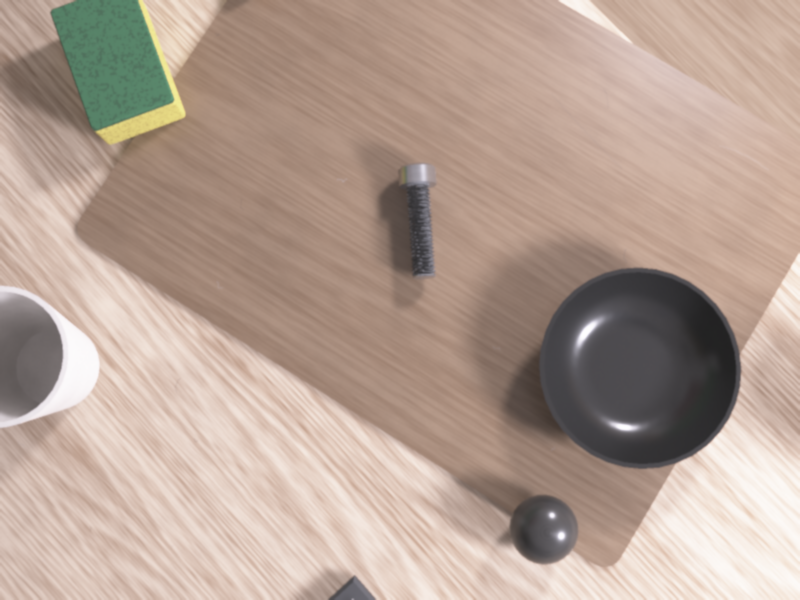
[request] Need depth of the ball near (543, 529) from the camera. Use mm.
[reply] 620 mm
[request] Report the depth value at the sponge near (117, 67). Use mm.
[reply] 664 mm
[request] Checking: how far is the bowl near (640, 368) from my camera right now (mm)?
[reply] 670 mm
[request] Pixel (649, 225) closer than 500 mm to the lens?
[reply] no
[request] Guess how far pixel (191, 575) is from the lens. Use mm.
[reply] 662 mm
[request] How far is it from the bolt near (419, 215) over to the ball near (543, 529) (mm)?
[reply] 213 mm
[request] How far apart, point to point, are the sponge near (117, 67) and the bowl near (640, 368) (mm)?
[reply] 391 mm
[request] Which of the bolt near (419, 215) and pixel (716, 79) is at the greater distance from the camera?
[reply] pixel (716, 79)
